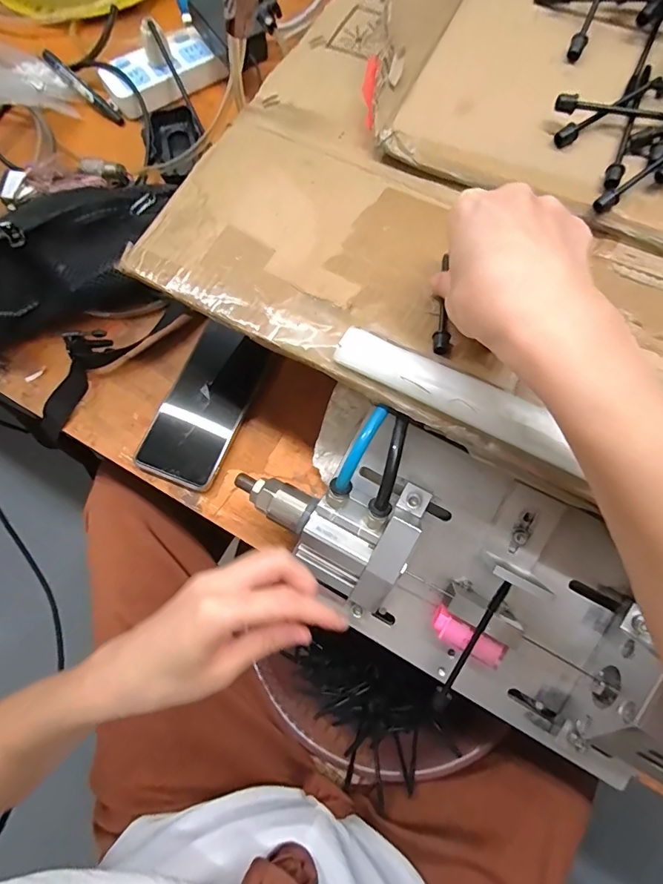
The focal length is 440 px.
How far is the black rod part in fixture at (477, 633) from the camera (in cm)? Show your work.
Edge pixels: (505, 581), (435, 712)
Physical size parallel to the image plane ≈ 9.9 cm
Size in pixels = √((505 - 435)² + (712 - 581)²) = 149 px
Depth = focal length × physical size / size in pixels = 440 × 9.9 / 149 = 29.2 cm
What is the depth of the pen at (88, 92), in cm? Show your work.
Edge pixels: (41, 54), (123, 124)
Physical size parallel to the image plane ≈ 13.5 cm
Size in pixels = √((123 - 41)² + (124 - 54)²) = 108 px
Depth = focal length × physical size / size in pixels = 440 × 13.5 / 108 = 55.0 cm
